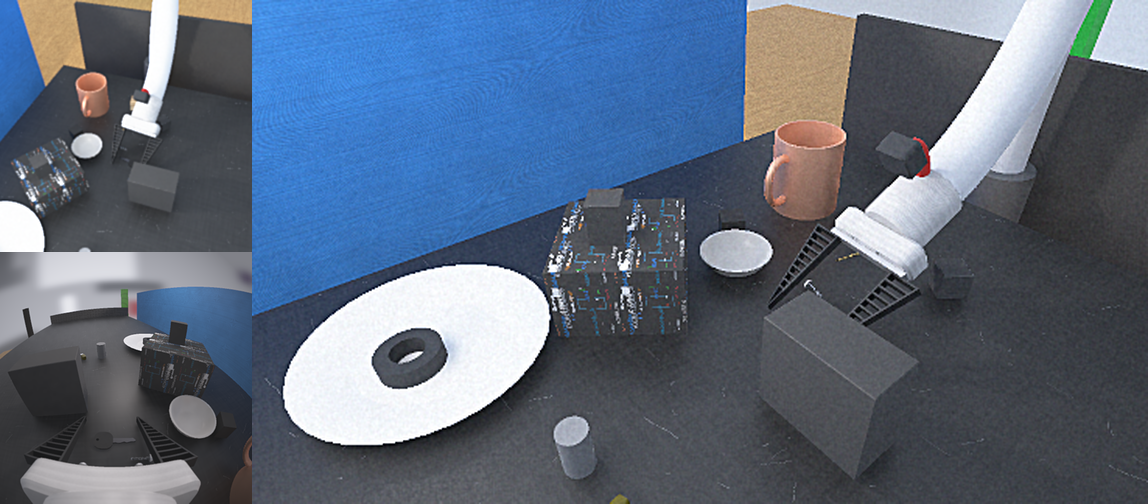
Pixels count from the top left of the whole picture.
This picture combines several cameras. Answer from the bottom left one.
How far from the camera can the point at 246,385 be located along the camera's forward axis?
30.8cm

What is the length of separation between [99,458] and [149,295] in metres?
1.241

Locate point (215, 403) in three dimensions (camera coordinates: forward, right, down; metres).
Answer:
(0.204, 0.191, 0.053)

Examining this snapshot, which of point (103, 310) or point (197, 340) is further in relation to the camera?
point (103, 310)

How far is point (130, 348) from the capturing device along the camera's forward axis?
0.416 meters

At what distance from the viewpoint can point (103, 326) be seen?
29.75 inches

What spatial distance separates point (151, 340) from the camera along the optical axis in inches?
9.41

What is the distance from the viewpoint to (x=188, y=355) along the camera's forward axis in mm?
185

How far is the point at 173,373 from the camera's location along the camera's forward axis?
0.203 meters

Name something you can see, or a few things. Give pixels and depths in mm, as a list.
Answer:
- key [109,440]: 145 mm
- cube [224,425]: 129 mm
- box [175,366]: 196 mm
- cylinder [101,350]: 332 mm
- block [178,332]: 215 mm
- bolt [142,458]: 123 mm

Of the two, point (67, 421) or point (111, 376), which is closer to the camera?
point (67, 421)

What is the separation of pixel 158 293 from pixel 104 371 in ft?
3.029

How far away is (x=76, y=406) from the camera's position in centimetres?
17.1

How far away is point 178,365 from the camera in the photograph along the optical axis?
0.192 metres

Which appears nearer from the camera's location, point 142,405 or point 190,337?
point 142,405

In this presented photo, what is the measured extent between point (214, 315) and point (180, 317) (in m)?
0.271

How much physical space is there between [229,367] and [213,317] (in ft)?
0.751

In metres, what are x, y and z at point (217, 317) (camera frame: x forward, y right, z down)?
(0.393, 0.422, -0.265)
